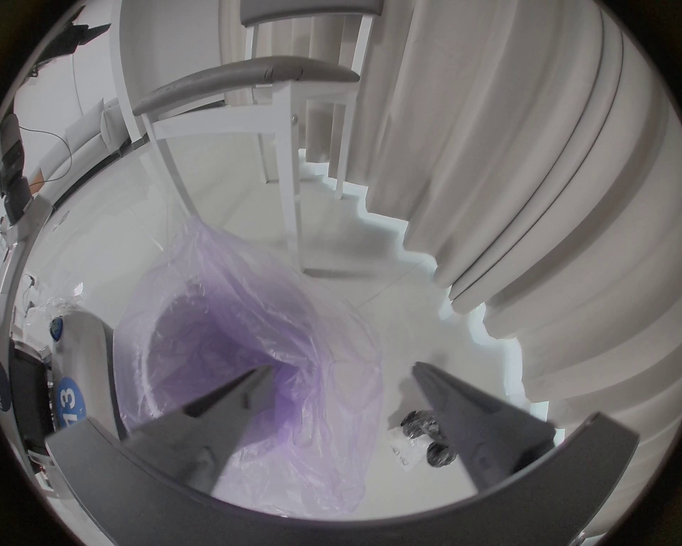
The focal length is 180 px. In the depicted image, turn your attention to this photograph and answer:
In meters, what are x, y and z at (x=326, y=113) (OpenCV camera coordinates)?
(-0.055, -0.629, 0.590)

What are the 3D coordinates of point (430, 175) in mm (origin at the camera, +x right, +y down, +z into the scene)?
(262, -285, 471)

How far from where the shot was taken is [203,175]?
0.736 metres

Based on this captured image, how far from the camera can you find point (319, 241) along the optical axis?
57.3 cm

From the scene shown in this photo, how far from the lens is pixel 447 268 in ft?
1.491

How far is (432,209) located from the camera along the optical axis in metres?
0.426

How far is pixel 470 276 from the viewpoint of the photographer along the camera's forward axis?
39.9cm

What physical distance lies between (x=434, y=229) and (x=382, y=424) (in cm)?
50.4

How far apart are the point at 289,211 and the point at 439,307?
0.471m

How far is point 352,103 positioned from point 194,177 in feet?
2.798

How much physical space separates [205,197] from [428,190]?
84.6 cm

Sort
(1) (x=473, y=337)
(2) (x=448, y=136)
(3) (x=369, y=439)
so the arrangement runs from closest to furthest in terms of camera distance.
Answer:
(3) (x=369, y=439) < (2) (x=448, y=136) < (1) (x=473, y=337)

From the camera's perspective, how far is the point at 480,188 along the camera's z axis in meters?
0.344

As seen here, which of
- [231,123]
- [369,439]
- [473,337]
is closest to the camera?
[231,123]

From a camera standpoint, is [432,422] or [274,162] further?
[274,162]

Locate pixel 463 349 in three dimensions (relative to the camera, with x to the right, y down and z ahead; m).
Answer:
(0.339, 0.211, 0.432)

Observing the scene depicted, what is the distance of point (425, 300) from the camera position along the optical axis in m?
0.504

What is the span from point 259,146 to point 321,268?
541 millimetres

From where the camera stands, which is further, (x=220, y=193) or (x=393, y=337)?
(x=220, y=193)

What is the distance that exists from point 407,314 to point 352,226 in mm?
341

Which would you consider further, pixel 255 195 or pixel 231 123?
pixel 255 195

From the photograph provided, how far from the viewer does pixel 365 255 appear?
0.567 meters

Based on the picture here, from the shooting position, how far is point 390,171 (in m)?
0.506
